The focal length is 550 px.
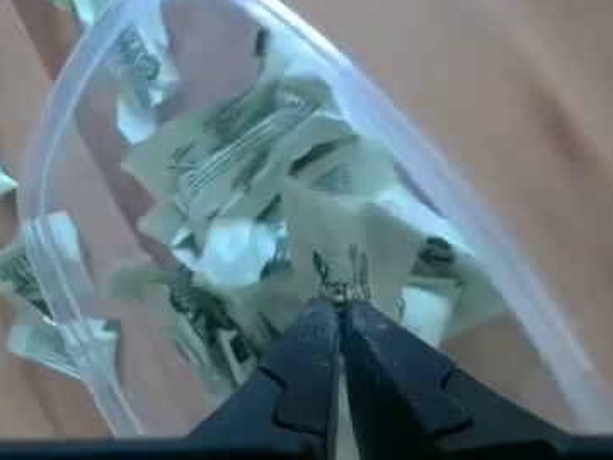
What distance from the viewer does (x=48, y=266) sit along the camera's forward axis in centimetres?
21.1

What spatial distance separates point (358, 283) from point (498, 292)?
32 millimetres

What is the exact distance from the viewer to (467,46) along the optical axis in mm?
129

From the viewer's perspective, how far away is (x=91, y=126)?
19.9 centimetres

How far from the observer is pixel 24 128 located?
0.22 meters

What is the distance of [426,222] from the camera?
128 mm

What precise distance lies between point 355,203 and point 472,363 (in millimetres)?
48

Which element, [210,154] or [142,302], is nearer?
[210,154]

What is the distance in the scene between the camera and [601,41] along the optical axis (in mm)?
115

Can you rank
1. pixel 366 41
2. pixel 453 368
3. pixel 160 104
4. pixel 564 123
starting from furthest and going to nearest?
pixel 160 104 > pixel 366 41 > pixel 564 123 > pixel 453 368

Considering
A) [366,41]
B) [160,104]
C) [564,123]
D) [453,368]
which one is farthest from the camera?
[160,104]

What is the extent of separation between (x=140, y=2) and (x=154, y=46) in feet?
0.05

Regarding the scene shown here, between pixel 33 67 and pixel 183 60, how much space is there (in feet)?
0.27

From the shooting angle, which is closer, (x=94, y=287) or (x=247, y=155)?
(x=247, y=155)

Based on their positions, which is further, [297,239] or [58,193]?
[58,193]

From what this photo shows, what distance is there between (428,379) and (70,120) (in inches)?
7.03

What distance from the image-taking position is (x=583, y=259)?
121mm

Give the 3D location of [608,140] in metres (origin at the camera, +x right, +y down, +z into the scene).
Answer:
(0.063, -0.019, 0.116)

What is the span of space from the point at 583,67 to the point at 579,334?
58mm

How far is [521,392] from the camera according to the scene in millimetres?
130

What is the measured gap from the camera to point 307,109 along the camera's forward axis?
0.14 meters

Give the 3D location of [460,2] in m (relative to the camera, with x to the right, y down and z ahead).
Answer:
(0.036, -0.053, 0.129)

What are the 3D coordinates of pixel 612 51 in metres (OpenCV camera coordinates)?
(0.063, -0.037, 0.114)
